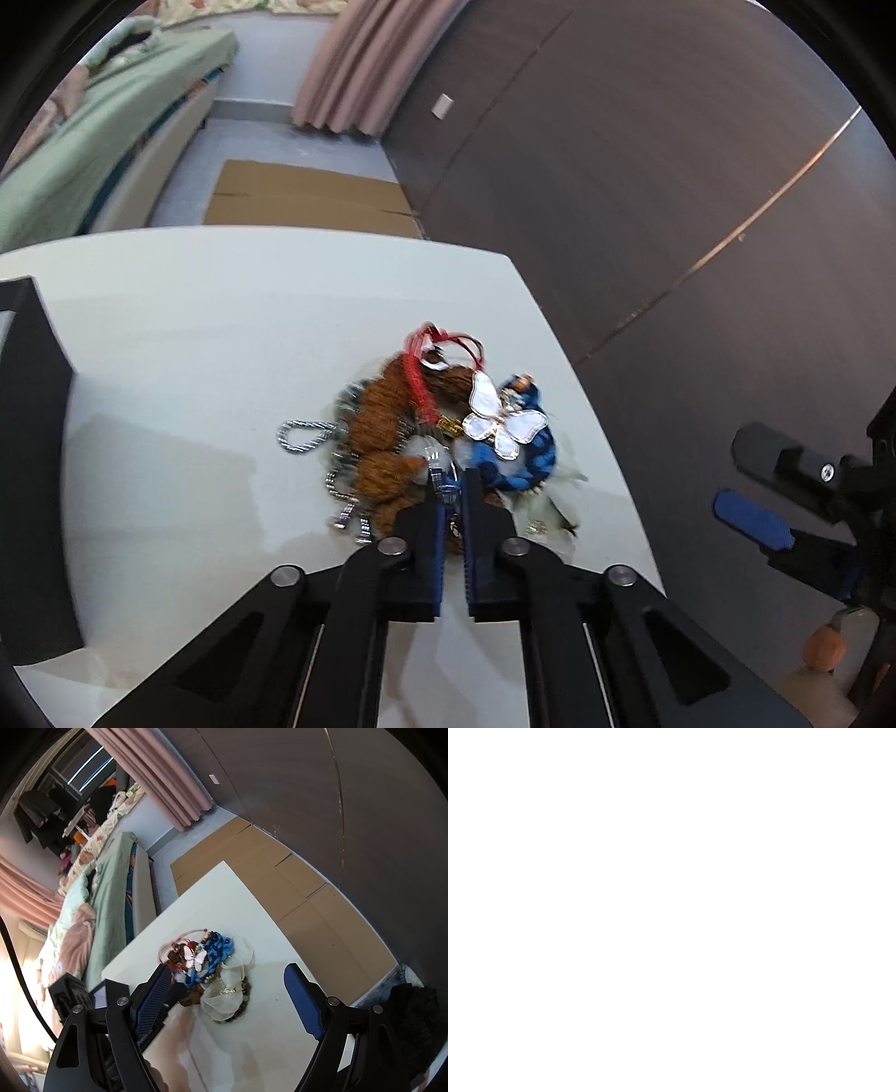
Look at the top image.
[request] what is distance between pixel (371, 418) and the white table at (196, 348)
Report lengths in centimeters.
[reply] Close to 9.0 centimeters.
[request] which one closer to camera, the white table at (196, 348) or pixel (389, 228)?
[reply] The white table at (196, 348) is the nearer one.
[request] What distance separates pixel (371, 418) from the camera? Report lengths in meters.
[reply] It's about 0.124 meters away.
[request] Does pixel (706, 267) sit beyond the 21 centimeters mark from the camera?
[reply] yes
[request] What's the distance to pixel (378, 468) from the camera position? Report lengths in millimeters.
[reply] It's 114 millimeters away.
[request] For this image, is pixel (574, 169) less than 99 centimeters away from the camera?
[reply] yes
